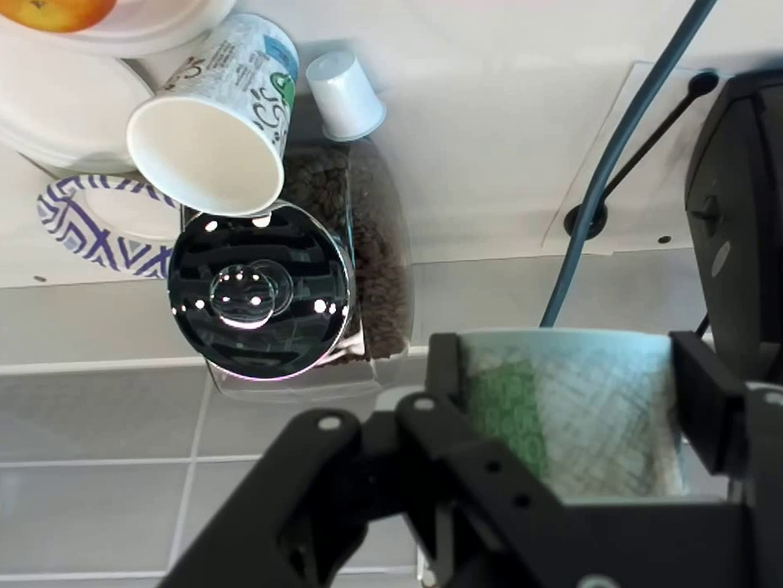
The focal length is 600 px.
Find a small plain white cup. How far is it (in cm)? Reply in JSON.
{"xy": [345, 93], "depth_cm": 41.2}
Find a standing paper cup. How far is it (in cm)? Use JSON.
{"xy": [214, 122], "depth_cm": 34.2}
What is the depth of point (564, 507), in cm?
8.7
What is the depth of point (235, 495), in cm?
9.6
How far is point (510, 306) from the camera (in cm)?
63.9
